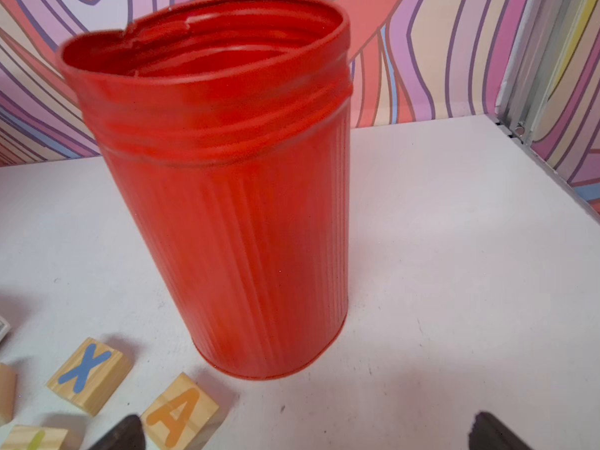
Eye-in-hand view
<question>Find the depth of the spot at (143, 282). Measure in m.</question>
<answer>0.253 m.</answer>
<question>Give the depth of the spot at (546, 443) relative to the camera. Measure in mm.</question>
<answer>154 mm.</answer>
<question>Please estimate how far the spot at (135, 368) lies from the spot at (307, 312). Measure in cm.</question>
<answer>11.6 cm.</answer>
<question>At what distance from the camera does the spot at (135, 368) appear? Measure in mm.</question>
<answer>203 mm.</answer>
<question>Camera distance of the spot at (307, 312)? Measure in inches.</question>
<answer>6.7 in.</answer>
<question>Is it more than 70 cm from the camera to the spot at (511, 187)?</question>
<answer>No.</answer>
